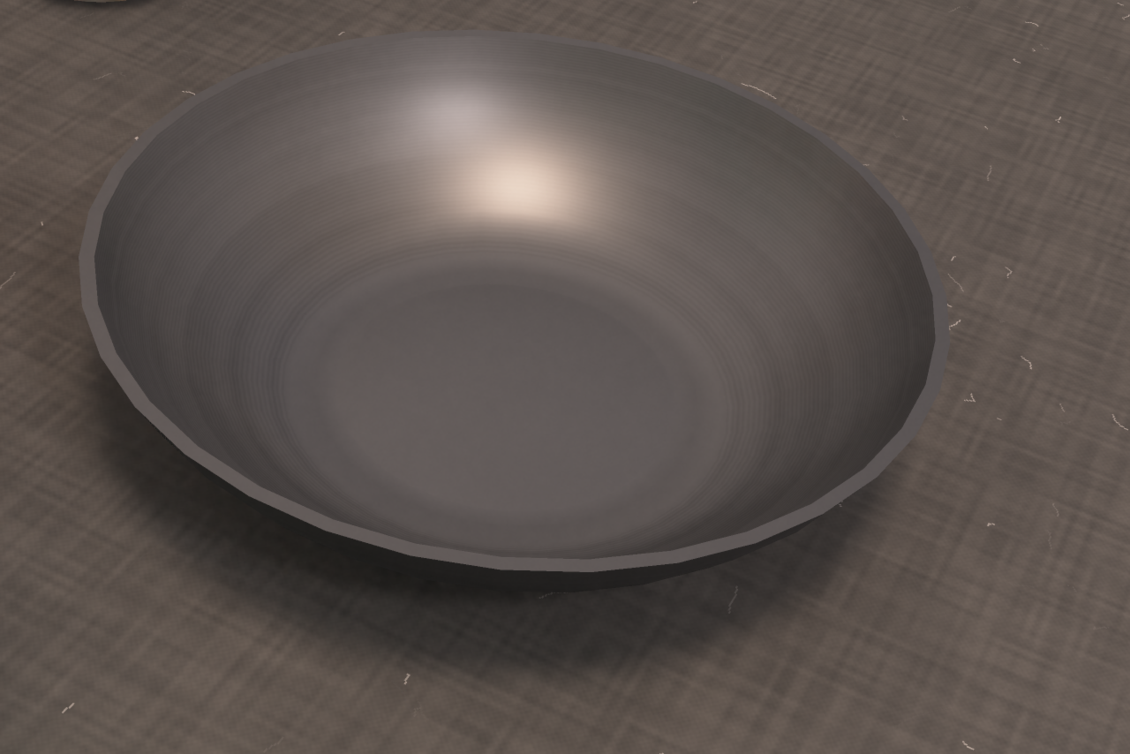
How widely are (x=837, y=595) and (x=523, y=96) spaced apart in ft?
0.492

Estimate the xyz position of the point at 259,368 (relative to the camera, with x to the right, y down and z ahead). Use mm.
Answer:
(-66, -2, 394)

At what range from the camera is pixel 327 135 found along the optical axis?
43.2 cm

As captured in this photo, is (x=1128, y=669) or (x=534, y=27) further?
(x=534, y=27)

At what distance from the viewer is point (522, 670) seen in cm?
34.9

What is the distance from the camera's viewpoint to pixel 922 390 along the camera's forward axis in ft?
1.179

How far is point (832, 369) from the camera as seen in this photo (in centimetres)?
39.7

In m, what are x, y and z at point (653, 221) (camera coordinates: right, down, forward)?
(0.021, -0.037, 0.440)

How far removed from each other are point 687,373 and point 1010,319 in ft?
0.295

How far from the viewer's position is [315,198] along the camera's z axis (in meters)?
0.428

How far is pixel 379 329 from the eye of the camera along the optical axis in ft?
1.360

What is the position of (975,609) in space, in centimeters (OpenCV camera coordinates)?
(8.4, 4.8, 37.4)

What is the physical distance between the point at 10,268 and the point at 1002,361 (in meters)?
0.234

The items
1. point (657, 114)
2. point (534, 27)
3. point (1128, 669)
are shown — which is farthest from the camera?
point (534, 27)

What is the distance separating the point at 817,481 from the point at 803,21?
227mm

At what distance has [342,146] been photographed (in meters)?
0.434

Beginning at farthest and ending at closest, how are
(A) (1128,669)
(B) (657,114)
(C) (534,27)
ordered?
(C) (534,27), (B) (657,114), (A) (1128,669)

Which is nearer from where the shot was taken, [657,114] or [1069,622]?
[1069,622]

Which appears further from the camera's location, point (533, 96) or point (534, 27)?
point (534, 27)

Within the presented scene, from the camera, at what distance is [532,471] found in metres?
0.385

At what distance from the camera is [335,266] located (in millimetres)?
424

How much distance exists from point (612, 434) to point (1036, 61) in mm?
226

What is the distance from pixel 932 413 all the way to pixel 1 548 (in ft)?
0.674
